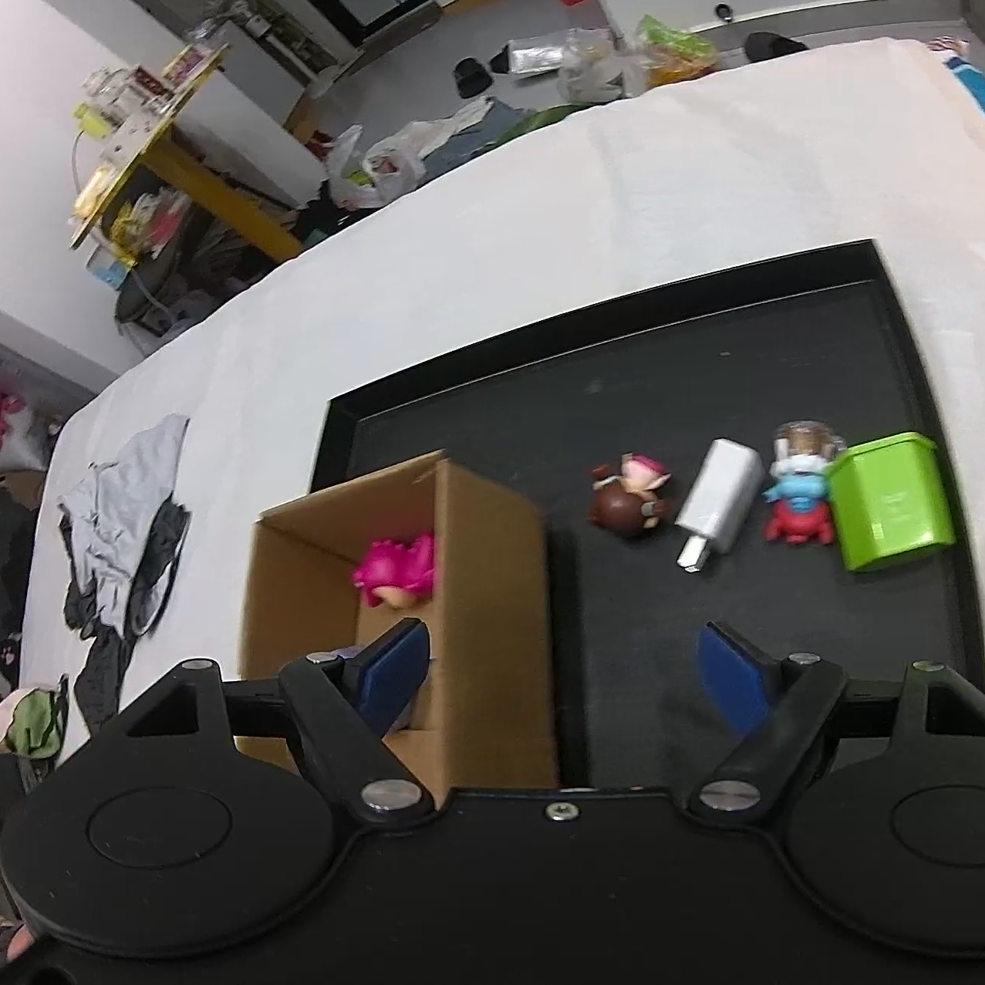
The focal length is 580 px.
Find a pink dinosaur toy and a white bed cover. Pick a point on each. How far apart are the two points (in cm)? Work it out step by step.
Pink dinosaur toy: pixel (397, 572), depth ≈ 32.4 cm
White bed cover: pixel (838, 143), depth ≈ 31.9 cm
Gap in the image plane ≈ 41.3 cm
Depth gap = 32.4 − 31.9 = 0.5 cm
Total distance = √(gap in the image plane² + depth gap²) = √(41.3² + 0.5²) = 41.3 cm
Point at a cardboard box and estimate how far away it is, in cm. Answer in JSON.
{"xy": [483, 711], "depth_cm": 22.8}
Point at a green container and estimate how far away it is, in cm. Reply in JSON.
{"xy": [885, 492], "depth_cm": 21.1}
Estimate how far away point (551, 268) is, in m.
0.409
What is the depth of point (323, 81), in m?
2.177
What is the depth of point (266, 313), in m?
0.617
